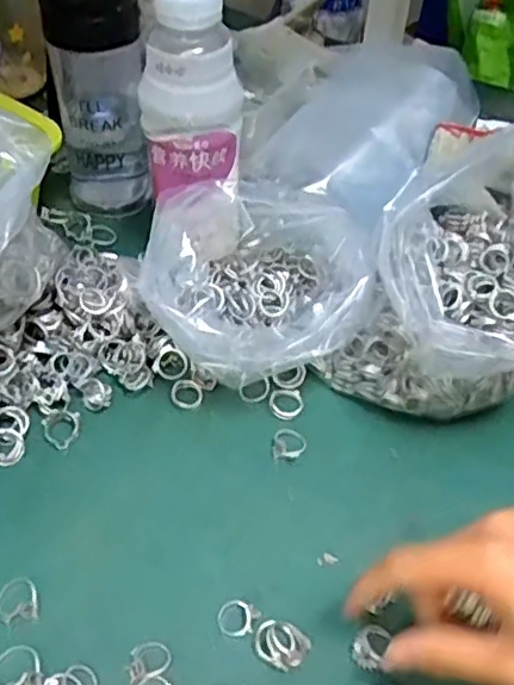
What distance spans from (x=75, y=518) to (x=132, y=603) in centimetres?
6.0

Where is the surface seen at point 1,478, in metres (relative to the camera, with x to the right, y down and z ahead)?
(-0.148, 0.079, 0.414)

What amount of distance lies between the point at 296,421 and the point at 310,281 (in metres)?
0.109

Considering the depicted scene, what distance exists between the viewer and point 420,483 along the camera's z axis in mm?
422

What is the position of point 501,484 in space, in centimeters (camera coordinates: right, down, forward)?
(14.5, 8.5, 42.9)

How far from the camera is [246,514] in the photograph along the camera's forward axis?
1.347 ft

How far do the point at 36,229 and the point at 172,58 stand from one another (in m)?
0.131

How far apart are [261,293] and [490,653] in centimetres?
27.4

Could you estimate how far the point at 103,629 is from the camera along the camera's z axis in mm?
358

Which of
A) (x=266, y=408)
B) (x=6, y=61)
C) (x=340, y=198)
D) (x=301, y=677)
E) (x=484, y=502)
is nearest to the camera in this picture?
(x=301, y=677)

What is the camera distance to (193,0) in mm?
421

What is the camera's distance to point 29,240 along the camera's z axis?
0.430 m

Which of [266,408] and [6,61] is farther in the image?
[6,61]

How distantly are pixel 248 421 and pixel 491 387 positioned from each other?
14.9 cm

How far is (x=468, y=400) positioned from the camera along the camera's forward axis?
0.435m

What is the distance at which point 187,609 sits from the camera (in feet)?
1.211

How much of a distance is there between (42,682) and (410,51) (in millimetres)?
594

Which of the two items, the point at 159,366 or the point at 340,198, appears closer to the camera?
the point at 159,366

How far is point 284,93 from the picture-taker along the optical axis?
27.76 inches

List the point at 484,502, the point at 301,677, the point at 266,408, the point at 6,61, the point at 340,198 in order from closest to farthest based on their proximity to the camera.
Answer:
1. the point at 301,677
2. the point at 484,502
3. the point at 266,408
4. the point at 340,198
5. the point at 6,61

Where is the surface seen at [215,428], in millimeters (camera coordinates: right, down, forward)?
(-26, 54, 451)

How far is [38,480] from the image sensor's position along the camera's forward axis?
0.414 metres

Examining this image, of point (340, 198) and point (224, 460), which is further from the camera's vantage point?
point (340, 198)
